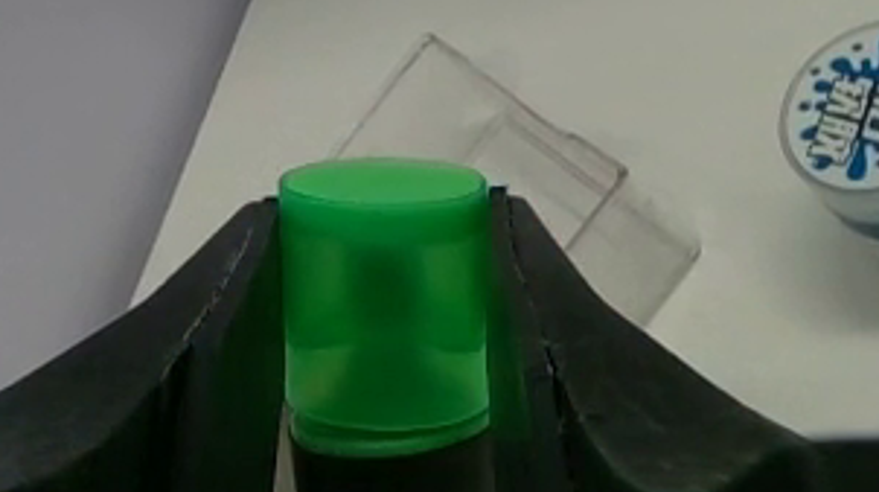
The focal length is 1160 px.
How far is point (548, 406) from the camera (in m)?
0.083
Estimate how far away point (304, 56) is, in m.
0.731
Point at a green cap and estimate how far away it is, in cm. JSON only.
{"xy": [385, 251], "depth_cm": 13.6}
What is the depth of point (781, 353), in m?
0.409
